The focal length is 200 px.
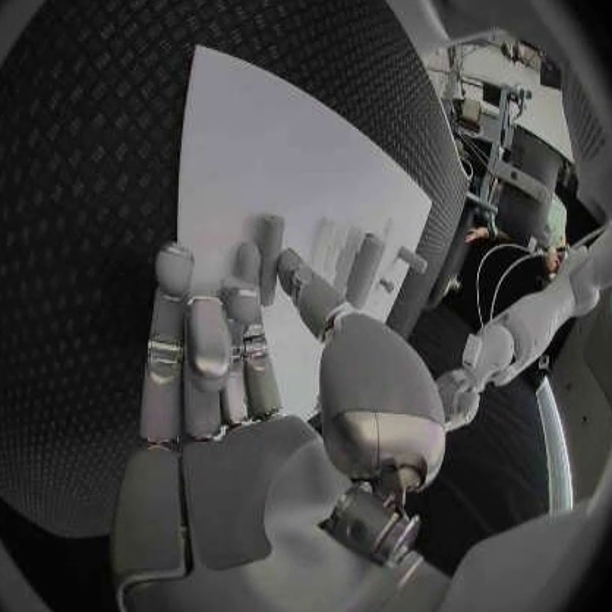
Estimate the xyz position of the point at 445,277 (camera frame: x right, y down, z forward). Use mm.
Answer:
(1029, -162, 1243)

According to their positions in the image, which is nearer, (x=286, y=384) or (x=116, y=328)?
(x=116, y=328)

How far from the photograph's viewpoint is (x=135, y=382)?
0.356ft

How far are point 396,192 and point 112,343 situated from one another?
29.4 cm

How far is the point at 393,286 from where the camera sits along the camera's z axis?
261mm

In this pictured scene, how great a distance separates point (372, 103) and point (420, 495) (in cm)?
102.6

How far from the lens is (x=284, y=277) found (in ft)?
0.42

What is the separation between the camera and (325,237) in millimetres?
167

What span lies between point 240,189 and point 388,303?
340 millimetres

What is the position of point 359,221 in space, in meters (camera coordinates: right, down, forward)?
(0.055, -0.067, 0.188)

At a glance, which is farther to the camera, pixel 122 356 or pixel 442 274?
pixel 442 274

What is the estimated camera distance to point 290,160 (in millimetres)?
114

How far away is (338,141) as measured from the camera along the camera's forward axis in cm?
13.0

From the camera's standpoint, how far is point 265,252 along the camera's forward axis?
5.03 inches

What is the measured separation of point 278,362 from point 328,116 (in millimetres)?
187

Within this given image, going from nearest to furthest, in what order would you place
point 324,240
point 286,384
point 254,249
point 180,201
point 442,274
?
point 180,201 → point 254,249 → point 324,240 → point 286,384 → point 442,274

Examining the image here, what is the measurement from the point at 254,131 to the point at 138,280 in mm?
97

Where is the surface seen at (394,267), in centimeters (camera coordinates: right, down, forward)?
(14.4, -4.9, 29.9)

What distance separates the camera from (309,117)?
10.7cm

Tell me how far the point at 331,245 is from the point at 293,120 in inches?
3.65

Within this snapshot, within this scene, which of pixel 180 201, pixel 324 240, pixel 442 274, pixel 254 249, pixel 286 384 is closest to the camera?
pixel 180 201

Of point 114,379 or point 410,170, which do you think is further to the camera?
point 410,170

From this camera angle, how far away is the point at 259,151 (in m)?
0.10
